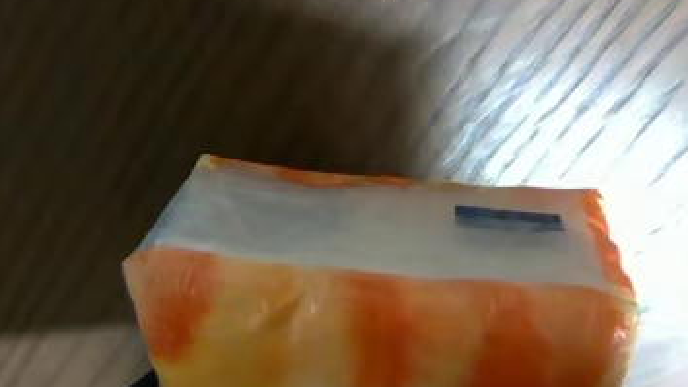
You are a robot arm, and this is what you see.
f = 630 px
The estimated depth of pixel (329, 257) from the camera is 0.07 m.
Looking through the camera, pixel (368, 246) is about 0.07 m away.
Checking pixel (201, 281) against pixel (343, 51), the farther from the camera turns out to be pixel (343, 51).
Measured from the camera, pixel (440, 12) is 0.09 m away.
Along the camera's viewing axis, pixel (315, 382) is 0.07 m out.
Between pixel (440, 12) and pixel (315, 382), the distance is 0.06 m.
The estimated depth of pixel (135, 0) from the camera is 0.09 m.
